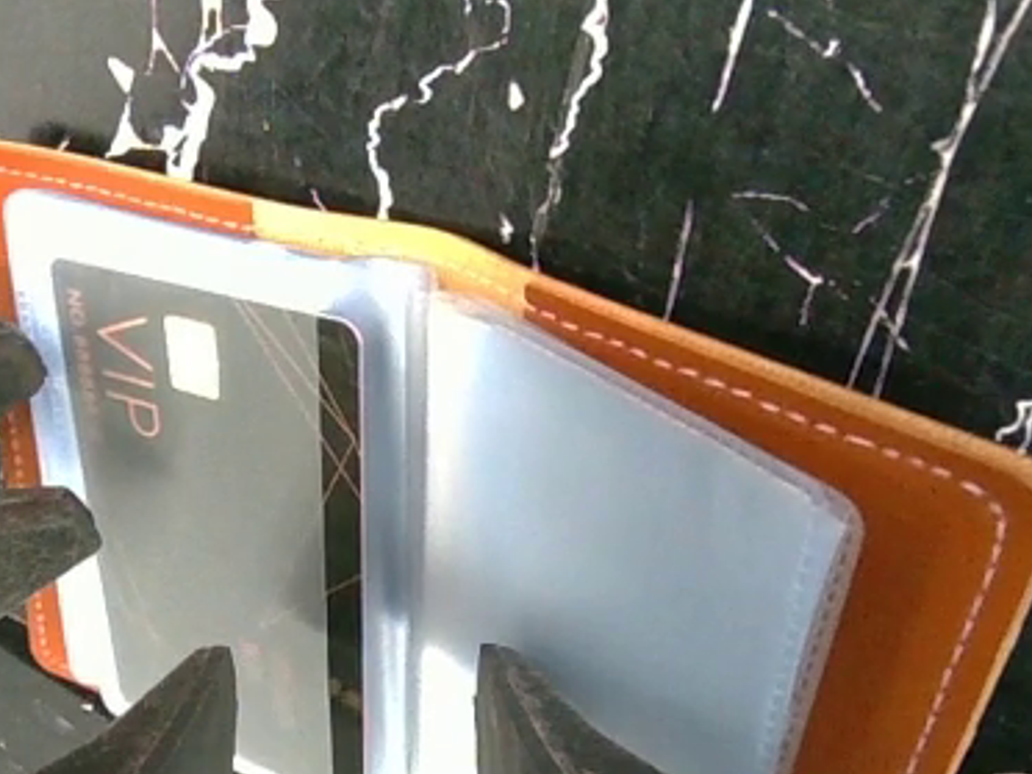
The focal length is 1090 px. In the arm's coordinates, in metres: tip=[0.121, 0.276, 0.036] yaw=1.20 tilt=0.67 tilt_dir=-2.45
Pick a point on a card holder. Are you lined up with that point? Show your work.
Card holder: pixel (958, 514)
Spot straight below the gripper: (401, 634)
Error right in the picture ~ 0.063 m
Error up in the picture ~ 0.042 m
Picture right, in the arm's axes = (cos(yaw), sin(yaw)) = (cos(1.20), sin(1.20)) = (0.362, 0.932)
Picture up, in the arm's axes = (-sin(yaw), cos(yaw)) = (-0.932, 0.362)
Move = error right * picture right + error up * picture up = 0.063 * (0.362, 0.932) + 0.042 * (-0.932, 0.362) = (-0.016, 0.074) m
Goal = tip + move = (0.121, 0.276) + (-0.016, 0.074) = (0.105, 0.350) m
Length of the move = sqrt((-0.016)**2 + 0.074**2) = 0.076 m
Lined up (within 0.02 m)? 0.076 >= 0.02, so no
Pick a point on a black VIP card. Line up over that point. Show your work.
Black VIP card: pixel (212, 398)
Spot straight below the gripper: (401, 634)
Error right in the picture ~ -0.030 m
Error up in the picture ~ 0.031 m
Picture right, in the arm's axes = (cos(yaw), sin(yaw)) = (cos(1.20), sin(1.20)) = (0.362, 0.932)
Picture up, in the arm's axes = (-sin(yaw), cos(yaw)) = (-0.932, 0.362)
Move = error right * picture right + error up * picture up = -0.030 * (0.362, 0.932) + 0.031 * (-0.932, 0.362) = (-0.040, -0.017) m
Goal = tip + move = (0.121, 0.276) + (-0.040, -0.017) = (0.081, 0.259) m
Length of the move = sqrt((-0.040)**2 + (-0.017)**2) = 0.043 m
Already lined up (within 0.02 m)? 0.043 >= 0.02, so no
